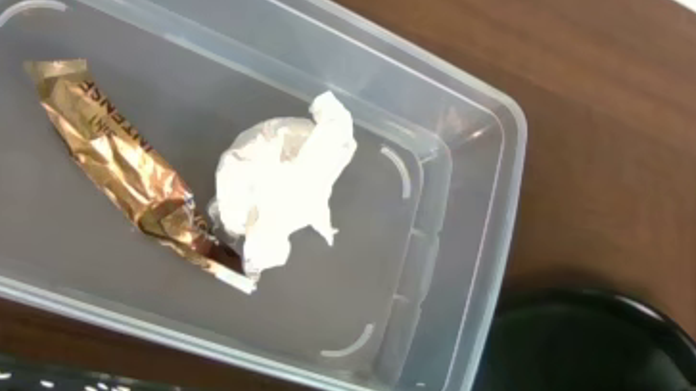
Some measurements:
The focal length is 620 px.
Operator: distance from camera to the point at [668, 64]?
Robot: 22.5 in
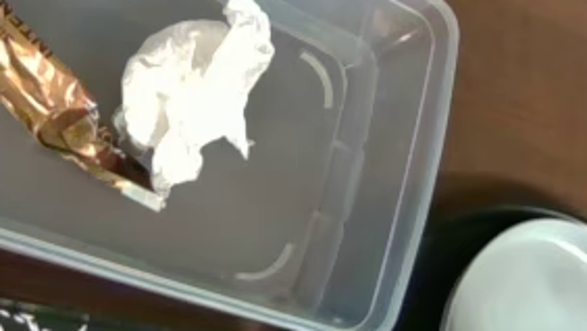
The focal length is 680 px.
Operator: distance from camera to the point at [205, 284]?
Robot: 15.2 in
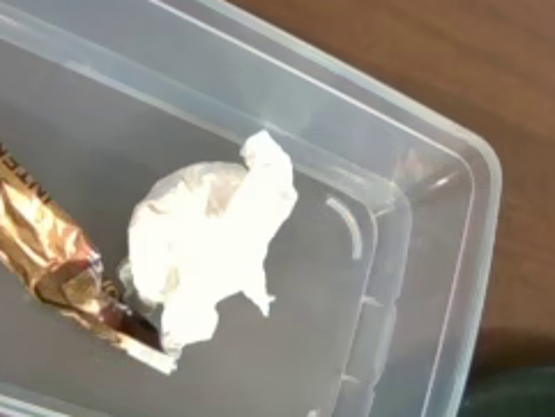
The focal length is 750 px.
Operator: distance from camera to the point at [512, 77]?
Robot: 20.5 in
